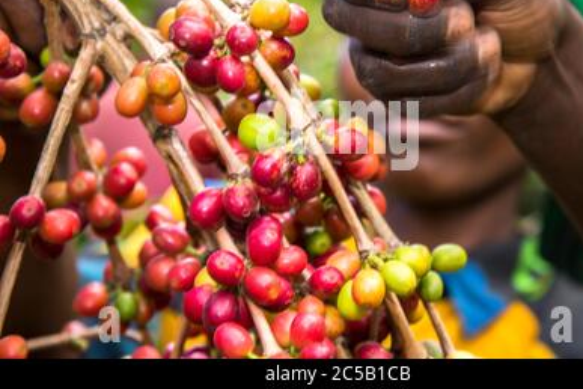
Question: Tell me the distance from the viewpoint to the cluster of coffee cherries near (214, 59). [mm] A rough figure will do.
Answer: 331

